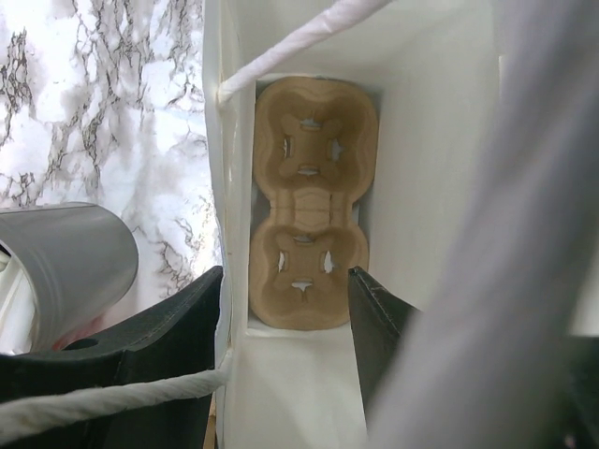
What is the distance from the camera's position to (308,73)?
0.31 metres

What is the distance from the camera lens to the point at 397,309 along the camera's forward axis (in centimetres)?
9.7

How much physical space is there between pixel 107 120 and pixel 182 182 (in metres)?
0.09

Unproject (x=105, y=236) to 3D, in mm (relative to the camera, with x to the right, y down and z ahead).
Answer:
(-162, 6, 299)

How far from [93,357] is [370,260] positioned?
0.959ft

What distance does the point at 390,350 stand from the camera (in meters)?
0.08

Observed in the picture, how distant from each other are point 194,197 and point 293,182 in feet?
0.32

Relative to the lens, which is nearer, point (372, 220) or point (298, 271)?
point (372, 220)

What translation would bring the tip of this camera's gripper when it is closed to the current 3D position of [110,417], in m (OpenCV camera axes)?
(-0.026, 0.013, -0.087)

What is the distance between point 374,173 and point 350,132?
0.04m

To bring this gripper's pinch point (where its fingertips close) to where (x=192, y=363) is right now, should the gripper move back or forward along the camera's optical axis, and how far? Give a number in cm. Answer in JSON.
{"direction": "back", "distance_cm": 4.8}

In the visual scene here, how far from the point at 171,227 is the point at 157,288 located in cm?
6.1

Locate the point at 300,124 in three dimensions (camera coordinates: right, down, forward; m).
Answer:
(-0.001, -0.096, 0.336)

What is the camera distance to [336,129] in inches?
13.12

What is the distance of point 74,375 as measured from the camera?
50 millimetres

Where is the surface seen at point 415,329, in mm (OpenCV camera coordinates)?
(26, 23, 83)

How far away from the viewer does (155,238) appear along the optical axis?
34.8 cm

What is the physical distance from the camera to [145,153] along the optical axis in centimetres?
33.9

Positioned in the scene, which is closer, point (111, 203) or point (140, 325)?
point (140, 325)

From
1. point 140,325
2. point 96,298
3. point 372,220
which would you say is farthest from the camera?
point 372,220

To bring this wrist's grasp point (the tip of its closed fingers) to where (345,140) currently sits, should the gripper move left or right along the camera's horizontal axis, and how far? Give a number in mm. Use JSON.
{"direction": "right", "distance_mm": 46}

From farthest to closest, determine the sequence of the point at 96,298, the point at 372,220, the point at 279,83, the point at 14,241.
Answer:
the point at 372,220, the point at 279,83, the point at 96,298, the point at 14,241

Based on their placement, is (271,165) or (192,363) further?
(271,165)

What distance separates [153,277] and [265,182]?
0.480 ft

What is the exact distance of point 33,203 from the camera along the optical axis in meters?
0.33

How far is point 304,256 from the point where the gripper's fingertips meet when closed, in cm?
21.3

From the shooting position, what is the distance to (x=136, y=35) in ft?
1.07
